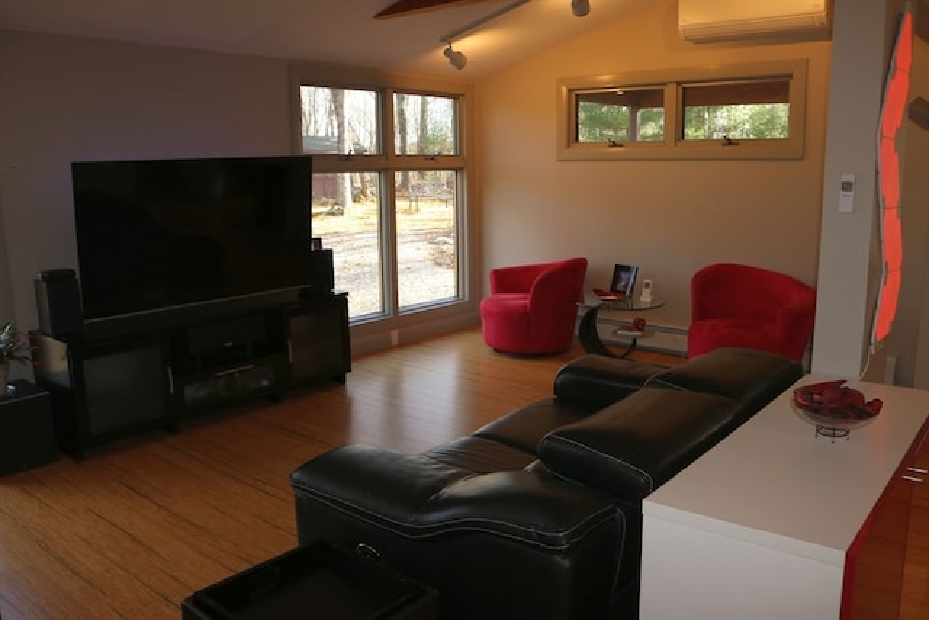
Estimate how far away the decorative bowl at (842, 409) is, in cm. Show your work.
Edges: (792, 405), (882, 405)
Physical span ~ 22.9 cm
Span in the image = 882 - 792 = 90 px
Focal length ~ 820 px
Distance = focal length * physical span / span in the image = 820 * 22.9 / 90 = 208.6 cm
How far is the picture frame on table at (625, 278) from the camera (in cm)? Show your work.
Edges: (626, 264), (621, 295)
Physical span ~ 24.7 cm
Span in the image = sqrt((626 - 621)**2 + (295 - 264)**2) = 31 px
Distance = focal length * physical span / span in the image = 820 * 24.7 / 31 = 653.4 cm
